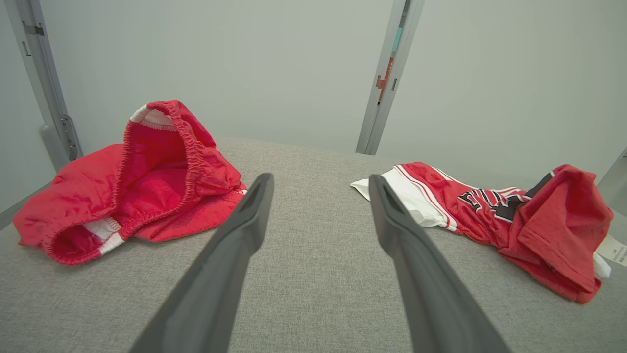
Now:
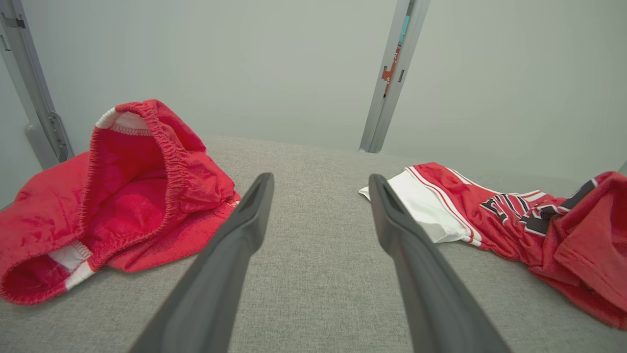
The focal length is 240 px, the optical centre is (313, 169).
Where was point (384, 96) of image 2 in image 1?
[378, 103]
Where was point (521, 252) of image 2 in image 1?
[491, 236]
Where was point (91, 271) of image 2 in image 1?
[121, 240]
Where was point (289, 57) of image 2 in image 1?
[289, 66]
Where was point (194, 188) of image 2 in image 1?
[208, 175]
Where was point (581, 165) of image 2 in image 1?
hidden
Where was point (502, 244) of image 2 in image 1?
[475, 229]
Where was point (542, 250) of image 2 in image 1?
[508, 233]
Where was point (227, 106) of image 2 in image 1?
[230, 110]
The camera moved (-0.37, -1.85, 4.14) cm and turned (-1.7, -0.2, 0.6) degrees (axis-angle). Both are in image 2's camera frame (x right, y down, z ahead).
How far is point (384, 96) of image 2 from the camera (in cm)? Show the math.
In image 1: (378, 103)
Lens distortion: small
With the camera's turn undone = (378, 103) rotated by (1.7, 0.2, -0.6) degrees = (379, 95)
Shift in x = 379 − 384 = -5 px, too small to triangulate
Estimated depth ≈ 72.3 cm
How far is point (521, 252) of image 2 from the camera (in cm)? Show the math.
In image 1: (491, 236)
Lens distortion: too large to triangulate
Estimated depth ≈ 25.6 cm
